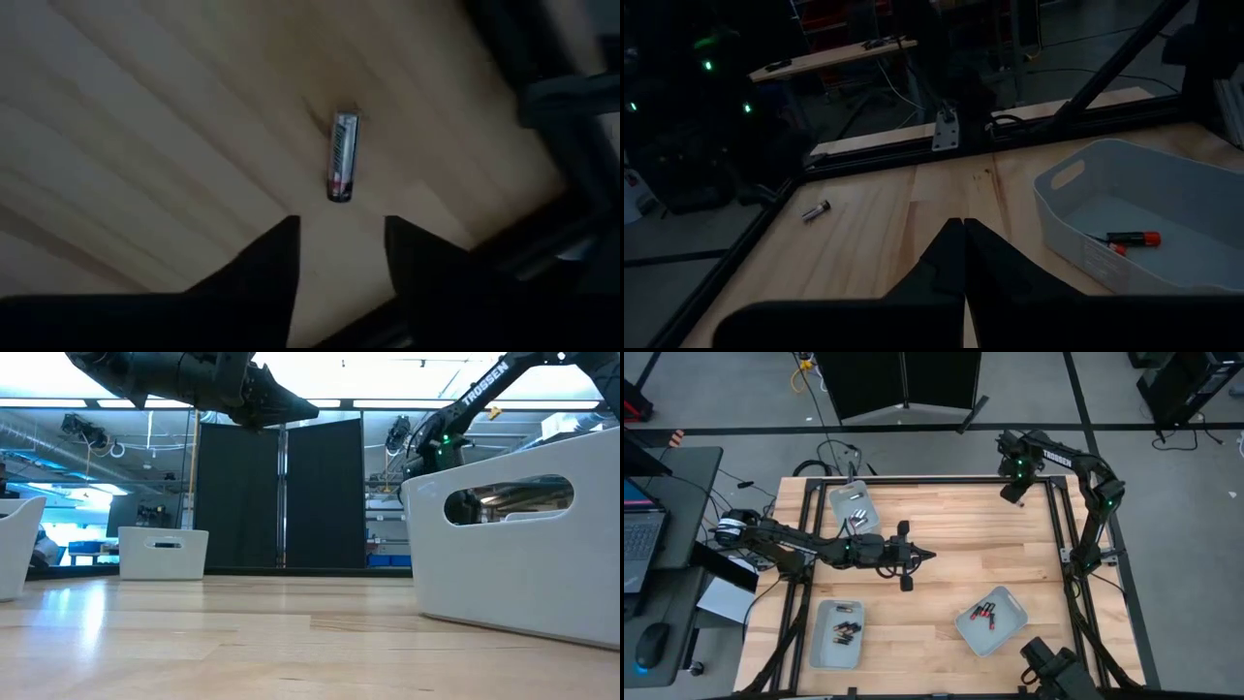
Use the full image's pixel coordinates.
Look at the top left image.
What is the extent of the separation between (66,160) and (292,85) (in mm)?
130

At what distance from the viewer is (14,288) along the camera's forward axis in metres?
0.210

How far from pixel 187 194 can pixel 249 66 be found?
8.3cm

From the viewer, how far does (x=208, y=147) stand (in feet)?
0.558

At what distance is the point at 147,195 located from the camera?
0.596ft

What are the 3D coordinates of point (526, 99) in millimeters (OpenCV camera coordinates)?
(97, -35, 141)

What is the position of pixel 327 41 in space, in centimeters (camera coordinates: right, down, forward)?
(0.7, -6.4, 14.8)

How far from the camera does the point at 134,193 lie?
0.181 meters

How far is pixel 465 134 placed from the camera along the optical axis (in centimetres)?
17.3

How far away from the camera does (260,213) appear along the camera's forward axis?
19.1 centimetres

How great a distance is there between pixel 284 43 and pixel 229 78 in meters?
0.031

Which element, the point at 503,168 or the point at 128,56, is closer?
the point at 128,56

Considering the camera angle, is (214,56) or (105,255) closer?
(214,56)

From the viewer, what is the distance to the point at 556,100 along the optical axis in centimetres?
13.8

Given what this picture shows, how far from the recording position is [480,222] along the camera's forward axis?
200 mm

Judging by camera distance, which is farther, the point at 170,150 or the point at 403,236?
the point at 170,150

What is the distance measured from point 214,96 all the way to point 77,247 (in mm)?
136

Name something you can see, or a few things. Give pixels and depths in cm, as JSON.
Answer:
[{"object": "silvery battery", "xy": [343, 155], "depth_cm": 16.7}]
